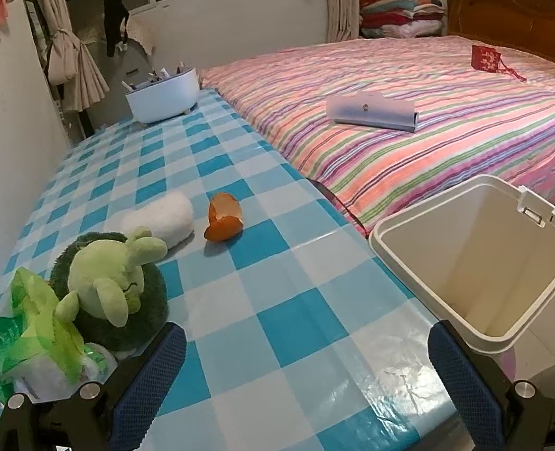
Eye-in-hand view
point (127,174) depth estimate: 538 millimeters
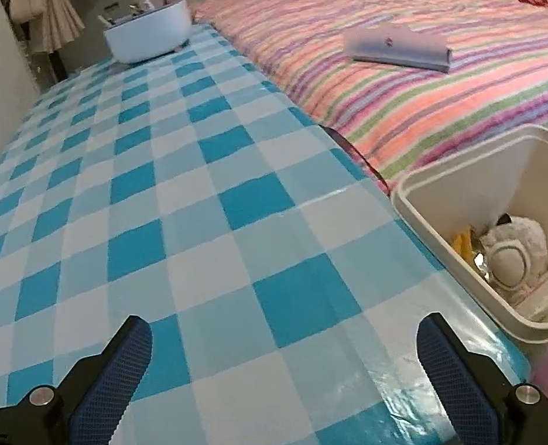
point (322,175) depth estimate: 306 millimeters
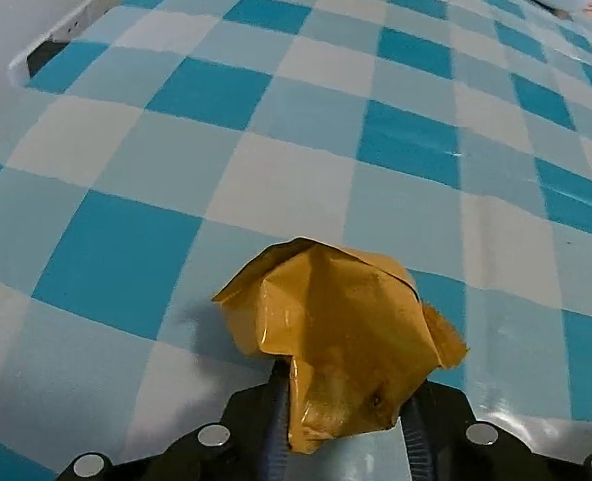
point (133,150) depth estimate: 181 millimeters
